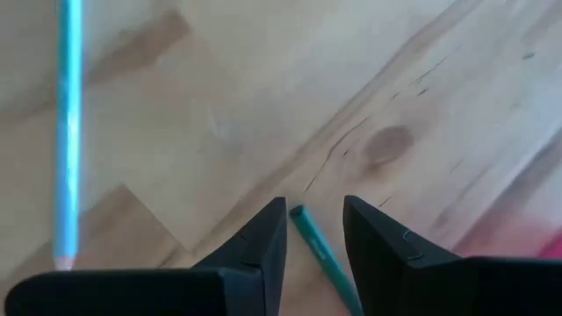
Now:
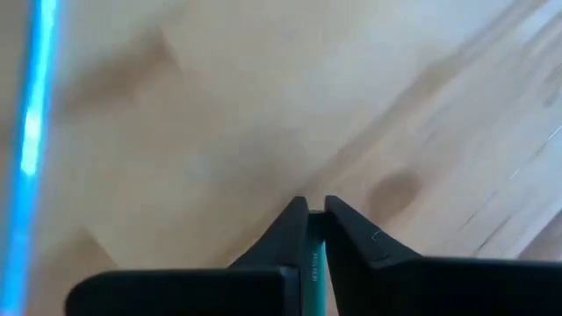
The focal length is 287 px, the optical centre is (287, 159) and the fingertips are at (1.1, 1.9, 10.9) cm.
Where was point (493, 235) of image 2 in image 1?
[477, 180]
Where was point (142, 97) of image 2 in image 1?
[164, 66]
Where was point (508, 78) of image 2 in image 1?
[491, 35]
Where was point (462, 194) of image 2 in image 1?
[449, 145]
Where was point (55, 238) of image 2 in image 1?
[100, 192]
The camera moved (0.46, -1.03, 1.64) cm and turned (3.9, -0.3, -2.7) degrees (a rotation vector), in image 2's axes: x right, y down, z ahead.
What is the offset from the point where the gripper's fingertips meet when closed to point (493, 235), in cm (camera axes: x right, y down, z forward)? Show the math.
Match in image 1: (477, 180)
Lens distortion: small
Without the rotation = (477, 180) rotated by (-3.9, 0.3, 2.7) degrees = (479, 209)
Disparity in y = 209 - 235 = -26 px
Pixels from centre = 209 - 159 = 50 px
Depth = (focal length × move down - pixels from centre × move ahead) / disparity = (287 × (-1.03) - 50 × 1.64) / (-26) = (-295.61 - 82) / (-26) = -377.61 / (-26) = 14.5 cm
Right of the camera ≈ 10.6 cm
Down from the camera ≈ 3.9 cm
Offset = (right, down, depth) - fingertips = (10.6, 3.9, 14.5) - (1.1, 1.9, 10.9) = (9.5, 2.0, 3.6) cm
If I closed now, would that point be between the fingertips? no
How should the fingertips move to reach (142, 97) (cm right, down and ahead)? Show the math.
Match in image 1: (164, 66)
Lens distortion: small
Without the rotation = (164, 66) rotated by (-3.9, 0.3, 2.7) degrees = (172, 82)
Disparity in x = 172 - 142 = 30 px
Pixels from centre = 172 - 287 = -115 px
Depth = (focal length × move right - pixels from centre × move ahead) / disparity = (287 × 0.46 - (-115) × 1.64) / 30 = (132.02 - (-188.6)) / 30 = 320.62 / 30 = 10.7 cm
Right of the camera = (x - centre x) × depth / focal length = (142 - 287) × 10.7 / 287 = -5.4 cm
Down from the camera = (y - centre y) × depth / focal length = (97 - 159) × 10.7 / 287 = -2.3 cm
Offset = (right, down, depth) - fingertips = (-5.4, -2.3, 10.7) - (1.1, 1.9, 10.9) = (-6.5, -4.2, -0.2) cm
If I closed now, would that point be between the fingertips? no
